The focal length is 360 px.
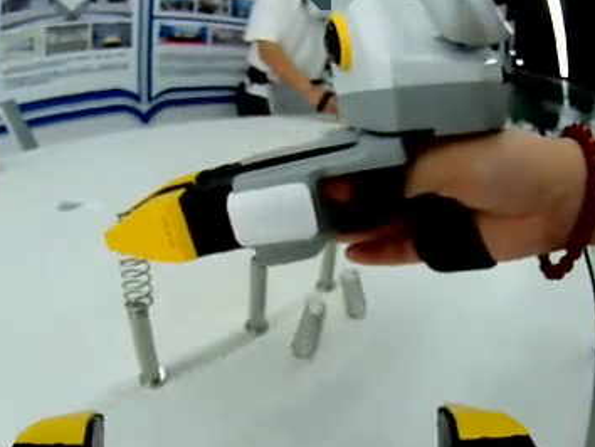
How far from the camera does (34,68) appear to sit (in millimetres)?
1471

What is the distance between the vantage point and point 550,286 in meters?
0.34

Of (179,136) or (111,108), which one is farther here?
(111,108)

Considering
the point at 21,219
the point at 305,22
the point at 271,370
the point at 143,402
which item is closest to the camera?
the point at 143,402

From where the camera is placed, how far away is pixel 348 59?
137 mm

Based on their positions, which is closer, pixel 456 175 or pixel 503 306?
pixel 456 175

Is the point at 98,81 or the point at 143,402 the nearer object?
the point at 143,402

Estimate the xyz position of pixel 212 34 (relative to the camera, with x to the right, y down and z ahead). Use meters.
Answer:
(-0.576, -1.372, 2.258)

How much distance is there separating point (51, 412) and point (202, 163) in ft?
1.82

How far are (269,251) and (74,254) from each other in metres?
0.27

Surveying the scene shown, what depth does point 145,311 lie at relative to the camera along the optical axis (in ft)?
0.55

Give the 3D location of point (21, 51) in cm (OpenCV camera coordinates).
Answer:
(-149.1, -100.5, 136.3)

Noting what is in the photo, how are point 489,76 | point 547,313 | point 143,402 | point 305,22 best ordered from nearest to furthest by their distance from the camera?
point 489,76 → point 143,402 → point 547,313 → point 305,22

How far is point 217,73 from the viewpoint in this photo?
242.7 centimetres

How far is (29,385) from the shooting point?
0.16 meters

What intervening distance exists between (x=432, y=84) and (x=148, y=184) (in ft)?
1.64

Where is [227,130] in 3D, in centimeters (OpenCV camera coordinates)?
(-20.7, -28.5, 104.2)

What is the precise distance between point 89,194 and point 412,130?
498 mm

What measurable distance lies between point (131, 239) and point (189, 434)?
0.358 ft

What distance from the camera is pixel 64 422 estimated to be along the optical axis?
79 mm

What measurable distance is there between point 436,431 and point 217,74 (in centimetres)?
265.7

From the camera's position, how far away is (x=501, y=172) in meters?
0.12

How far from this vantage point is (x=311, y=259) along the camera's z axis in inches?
13.74
